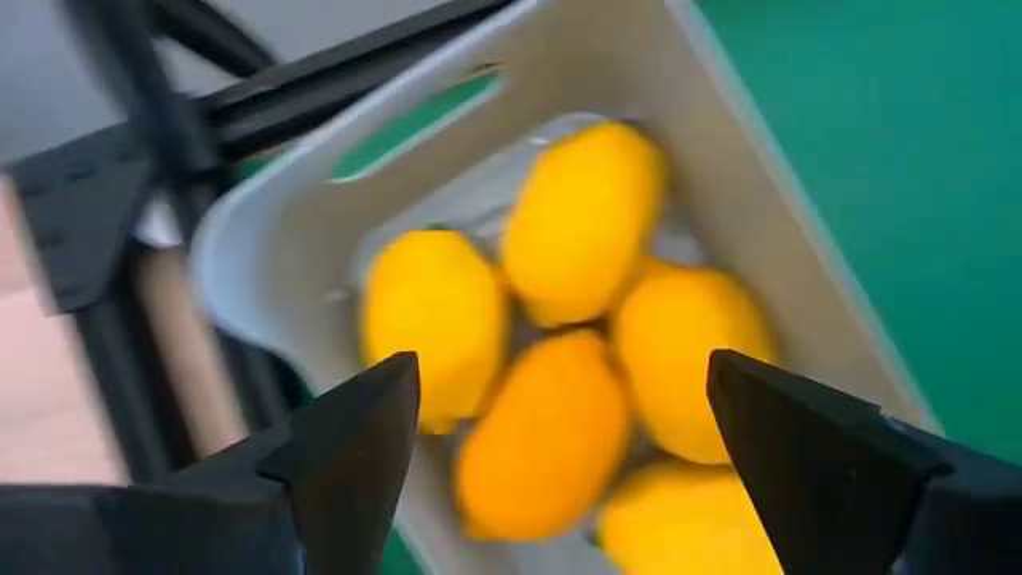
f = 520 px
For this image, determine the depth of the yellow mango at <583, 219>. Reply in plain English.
The range from the camera to the yellow mango at <583, 219> is 16.4 cm.

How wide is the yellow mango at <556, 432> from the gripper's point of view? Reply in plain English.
The true width of the yellow mango at <556, 432> is 4.7 cm.

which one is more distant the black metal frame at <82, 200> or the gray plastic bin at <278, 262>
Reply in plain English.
Checking the black metal frame at <82, 200> against the gray plastic bin at <278, 262>, the farther from the camera turns out to be the black metal frame.

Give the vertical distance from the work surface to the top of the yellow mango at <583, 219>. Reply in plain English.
Measured up from the work surface, the highest point of the yellow mango at <583, 219> is at 4.3 cm.

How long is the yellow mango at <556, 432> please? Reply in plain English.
The longest side of the yellow mango at <556, 432> is approximately 7.6 cm.

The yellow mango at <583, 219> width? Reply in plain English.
The breadth of the yellow mango at <583, 219> is about 4.3 cm.

